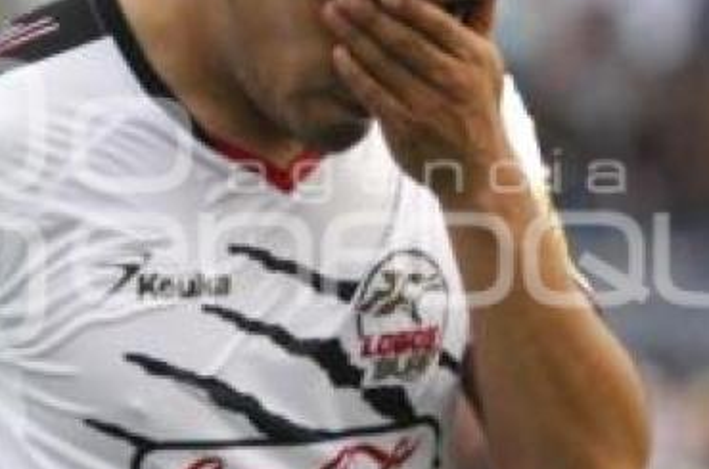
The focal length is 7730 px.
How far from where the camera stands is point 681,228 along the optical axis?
33047 mm

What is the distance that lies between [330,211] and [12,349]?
35cm

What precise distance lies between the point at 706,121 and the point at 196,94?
83.4 ft

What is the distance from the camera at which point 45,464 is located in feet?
25.3

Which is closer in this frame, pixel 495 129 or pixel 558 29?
pixel 495 129

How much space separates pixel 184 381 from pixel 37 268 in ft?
0.61

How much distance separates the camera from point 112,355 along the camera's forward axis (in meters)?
7.64

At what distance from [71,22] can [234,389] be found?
1.46 ft

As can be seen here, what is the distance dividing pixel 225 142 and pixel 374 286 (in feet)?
0.72

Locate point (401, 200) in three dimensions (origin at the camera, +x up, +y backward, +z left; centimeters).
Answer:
(3, -781, -5)

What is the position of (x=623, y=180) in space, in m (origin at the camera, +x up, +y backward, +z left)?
(0.22, -31.87, -1.11)

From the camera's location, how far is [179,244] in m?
7.66

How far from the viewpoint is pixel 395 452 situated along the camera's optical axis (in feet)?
25.6

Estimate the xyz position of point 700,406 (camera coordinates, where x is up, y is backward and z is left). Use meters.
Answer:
(-0.71, -31.74, -1.42)

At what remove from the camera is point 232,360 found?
762 cm

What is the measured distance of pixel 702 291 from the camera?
32205mm

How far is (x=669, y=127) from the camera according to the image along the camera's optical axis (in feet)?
109

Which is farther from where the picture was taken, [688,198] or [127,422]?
[688,198]

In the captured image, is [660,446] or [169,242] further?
[660,446]

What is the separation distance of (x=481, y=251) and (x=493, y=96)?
0.77 ft

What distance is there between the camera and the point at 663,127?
33.2 m
